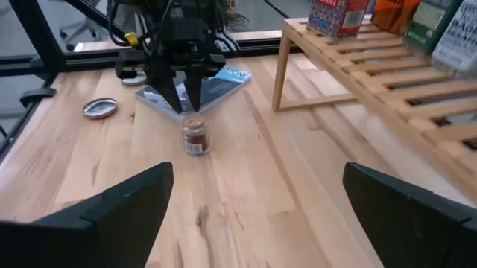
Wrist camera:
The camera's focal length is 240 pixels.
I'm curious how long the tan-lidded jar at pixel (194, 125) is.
About 6.1 cm.
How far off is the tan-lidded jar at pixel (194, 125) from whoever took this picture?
About 35.5 cm.
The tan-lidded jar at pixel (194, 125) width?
About 3.8 cm.
